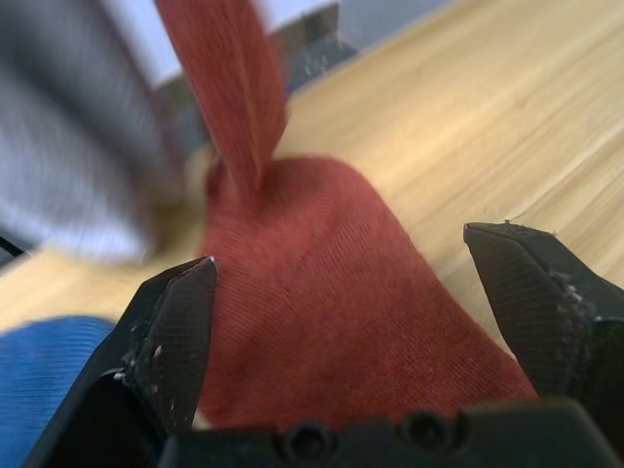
Query: Roughly how far is the rust-red sock seen at (331,303) from pixel (551,78) in the actual scene?
Result: 18.8 cm
Query: Pixel (360,117) vs the rust-red sock seen at (331,303), which is nearer the lens?
Result: The rust-red sock seen at (331,303)
Query: Report the depth value at pixel (551,78).
Result: 21.8 cm
Query: Okay, how far behind pixel (551,388) does pixel (516,163) sit?
Result: 11.7 cm
Query: Looking at this photo, would you say pixel (516,175) is nearer to the camera than pixel (92,267)? (yes/no)
Result: No
Query: What distance is pixel (212,234) from the camera at?
Result: 15.8 cm
Query: Measure the straight-line distance from pixel (516,175) to pixel (92,267).
Result: 19.5 cm
